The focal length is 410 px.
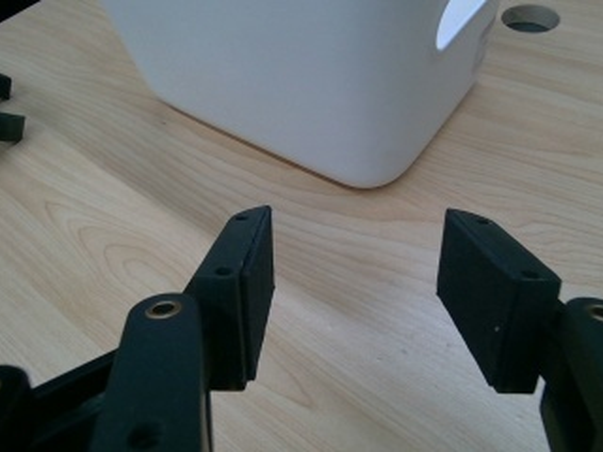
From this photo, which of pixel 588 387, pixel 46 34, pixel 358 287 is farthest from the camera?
pixel 46 34

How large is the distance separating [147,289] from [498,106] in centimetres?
27.6

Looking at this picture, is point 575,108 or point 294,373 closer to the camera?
point 294,373

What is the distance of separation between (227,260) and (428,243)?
184mm

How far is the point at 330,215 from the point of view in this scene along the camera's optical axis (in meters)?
0.264

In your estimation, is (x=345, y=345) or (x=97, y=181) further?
(x=97, y=181)

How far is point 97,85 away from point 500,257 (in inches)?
16.53

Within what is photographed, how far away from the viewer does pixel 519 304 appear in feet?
0.235

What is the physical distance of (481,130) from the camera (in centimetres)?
28.7

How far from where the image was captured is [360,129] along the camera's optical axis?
0.711ft

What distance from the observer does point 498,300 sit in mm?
76

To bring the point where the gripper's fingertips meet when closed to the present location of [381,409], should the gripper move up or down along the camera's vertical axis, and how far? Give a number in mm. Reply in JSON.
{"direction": "down", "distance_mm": 81}

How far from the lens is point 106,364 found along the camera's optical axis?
0.068 meters

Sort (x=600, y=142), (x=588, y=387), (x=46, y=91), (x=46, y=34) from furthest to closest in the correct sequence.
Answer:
(x=46, y=34) > (x=46, y=91) > (x=600, y=142) > (x=588, y=387)

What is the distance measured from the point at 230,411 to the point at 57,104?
0.337 metres

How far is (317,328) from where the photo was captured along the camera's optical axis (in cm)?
22.2

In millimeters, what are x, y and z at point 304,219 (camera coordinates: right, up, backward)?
(2, 4, -266)

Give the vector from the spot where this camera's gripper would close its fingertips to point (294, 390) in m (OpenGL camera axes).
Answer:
(-0.018, -0.076, -0.094)

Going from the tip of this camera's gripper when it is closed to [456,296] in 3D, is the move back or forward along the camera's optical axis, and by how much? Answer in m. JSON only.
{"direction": "back", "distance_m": 0.017}

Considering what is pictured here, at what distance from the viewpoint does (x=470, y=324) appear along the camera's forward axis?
0.088 m

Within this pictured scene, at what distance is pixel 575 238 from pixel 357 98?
0.495 ft

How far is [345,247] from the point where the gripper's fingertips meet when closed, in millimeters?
138

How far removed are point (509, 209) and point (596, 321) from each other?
19.9 centimetres

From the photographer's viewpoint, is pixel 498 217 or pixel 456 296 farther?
pixel 498 217

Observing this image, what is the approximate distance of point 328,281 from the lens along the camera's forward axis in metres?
0.238

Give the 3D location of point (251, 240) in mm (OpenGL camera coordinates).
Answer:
(-11, -3, -89)

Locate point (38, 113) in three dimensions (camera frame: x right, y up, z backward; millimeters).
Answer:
(-240, 103, -386)
